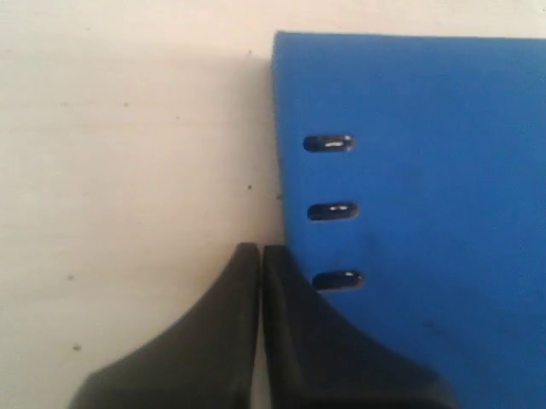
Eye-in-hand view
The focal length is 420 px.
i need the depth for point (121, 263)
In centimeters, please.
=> Point (121, 263) sits about 11.2cm away.
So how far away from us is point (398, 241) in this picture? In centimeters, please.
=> Maybe 11.6cm.
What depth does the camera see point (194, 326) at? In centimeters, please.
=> 7.3cm or so.
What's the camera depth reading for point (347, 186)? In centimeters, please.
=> 11.6cm from the camera.
